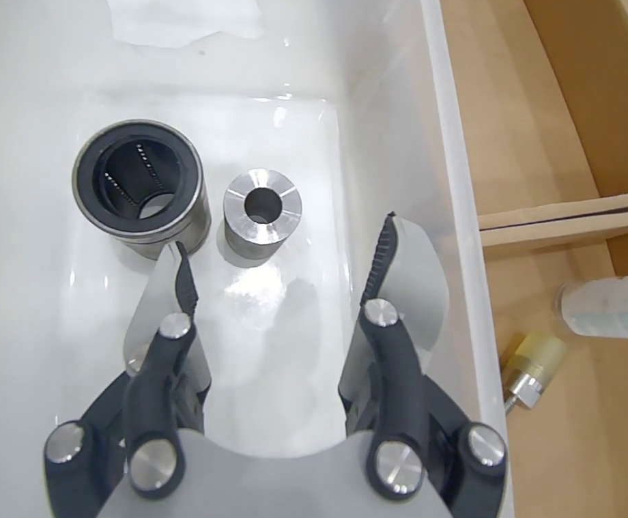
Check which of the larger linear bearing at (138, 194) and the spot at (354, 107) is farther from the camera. I'd go with the spot at (354, 107).
